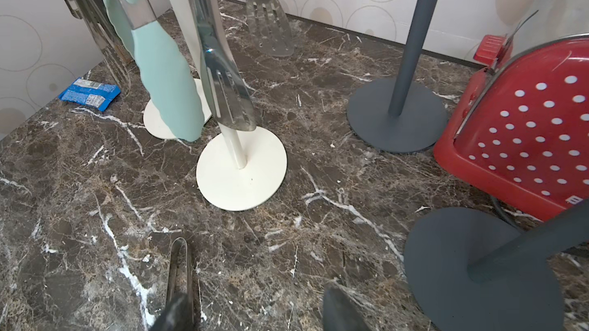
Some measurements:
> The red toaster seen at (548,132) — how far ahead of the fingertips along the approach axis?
6.4in.
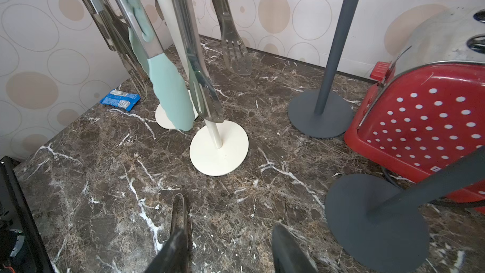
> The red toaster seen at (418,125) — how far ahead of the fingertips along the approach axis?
6.4in.
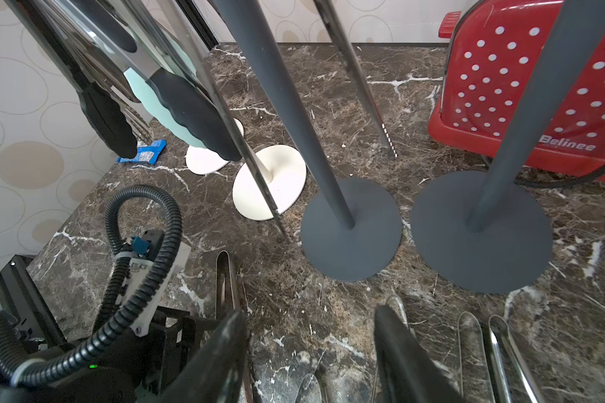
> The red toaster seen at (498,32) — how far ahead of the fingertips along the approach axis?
7.3in.
